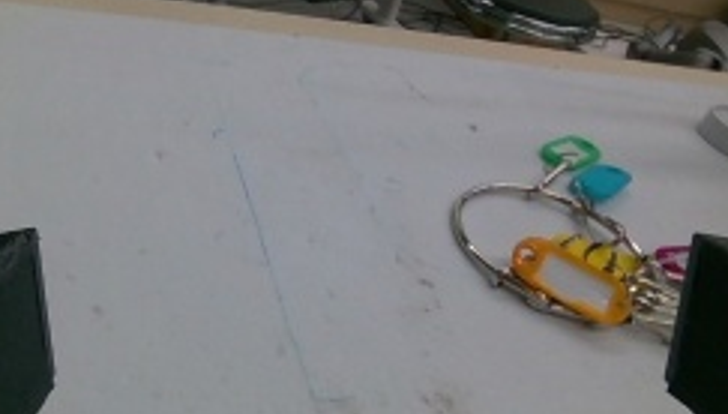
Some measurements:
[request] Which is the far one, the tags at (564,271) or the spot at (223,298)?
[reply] tags at (564,271)
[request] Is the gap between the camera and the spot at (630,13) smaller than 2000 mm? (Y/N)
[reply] N
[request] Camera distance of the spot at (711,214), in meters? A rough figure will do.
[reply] 0.37
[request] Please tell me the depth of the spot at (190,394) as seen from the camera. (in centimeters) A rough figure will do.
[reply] 18
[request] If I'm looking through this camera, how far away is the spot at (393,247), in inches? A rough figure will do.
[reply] 10
